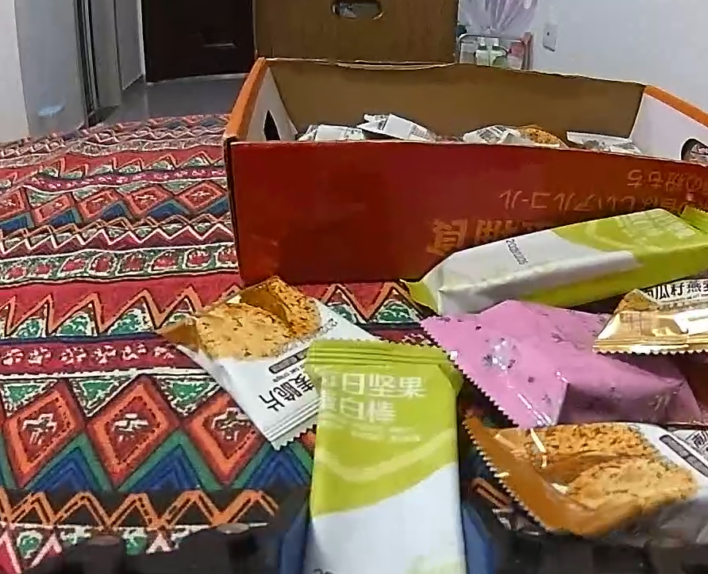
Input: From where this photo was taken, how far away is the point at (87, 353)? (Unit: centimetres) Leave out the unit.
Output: 23
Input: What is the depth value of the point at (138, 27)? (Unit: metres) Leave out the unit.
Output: 4.05
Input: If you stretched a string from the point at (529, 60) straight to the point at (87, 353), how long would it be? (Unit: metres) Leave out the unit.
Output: 1.93
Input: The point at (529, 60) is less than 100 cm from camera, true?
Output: Nope.
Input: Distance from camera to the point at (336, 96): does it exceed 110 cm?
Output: Nope.
